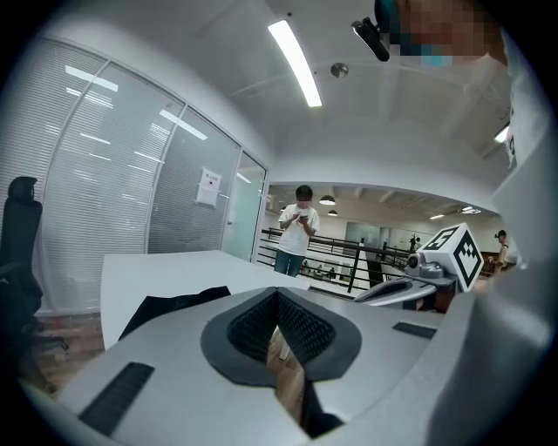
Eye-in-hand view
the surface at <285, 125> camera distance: 2.873m.
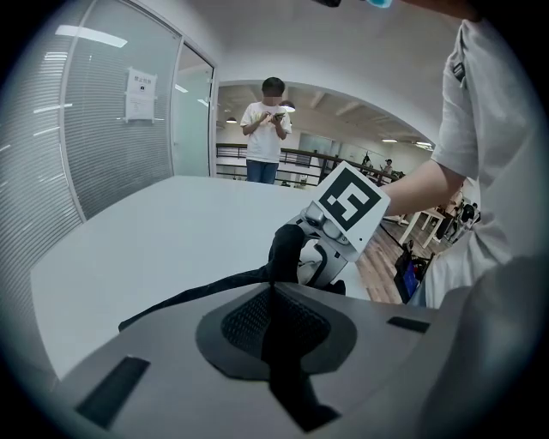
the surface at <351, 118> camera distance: 4.425m.
